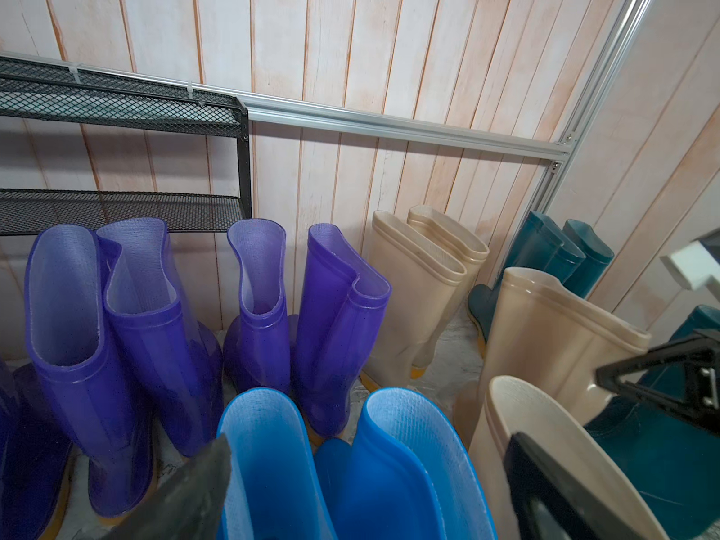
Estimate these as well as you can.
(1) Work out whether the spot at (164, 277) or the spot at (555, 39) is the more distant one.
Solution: The spot at (555, 39), by depth.
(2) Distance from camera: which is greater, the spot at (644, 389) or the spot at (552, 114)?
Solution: I think the spot at (552, 114).
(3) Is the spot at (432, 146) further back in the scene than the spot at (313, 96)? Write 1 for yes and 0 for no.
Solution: 1
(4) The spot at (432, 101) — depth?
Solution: Close to 55.0cm.
